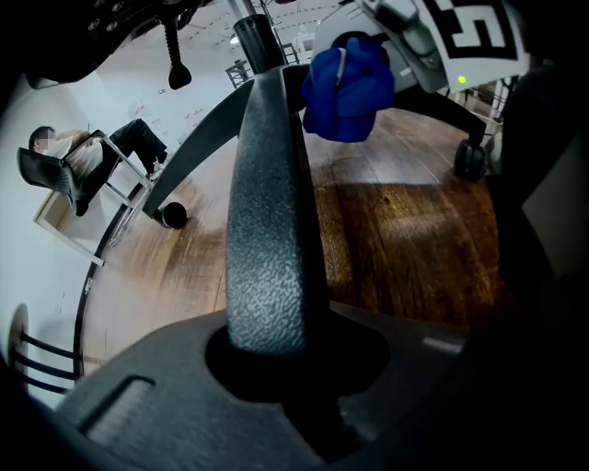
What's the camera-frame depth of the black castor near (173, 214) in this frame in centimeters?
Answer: about 25.8 centimetres
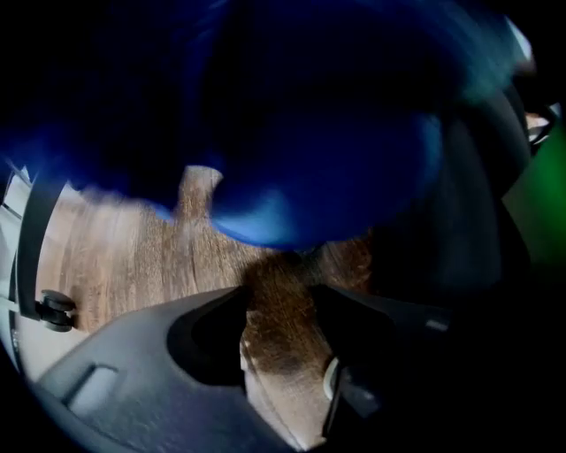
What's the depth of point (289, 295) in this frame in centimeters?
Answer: about 10.4 centimetres
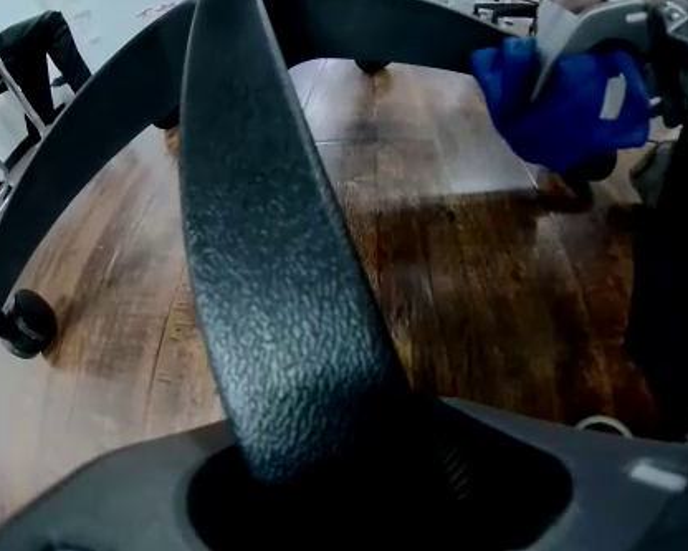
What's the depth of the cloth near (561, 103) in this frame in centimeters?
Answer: about 10.6 centimetres
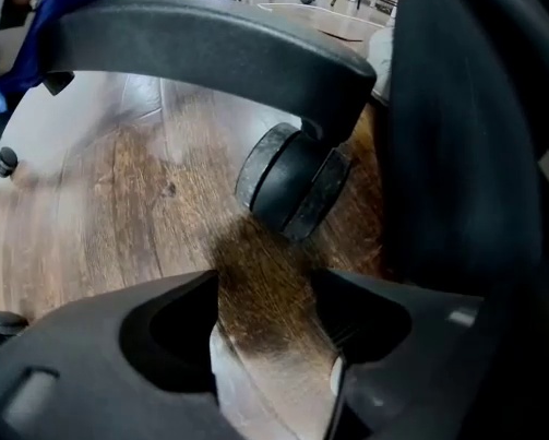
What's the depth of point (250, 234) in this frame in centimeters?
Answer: about 11.9 centimetres
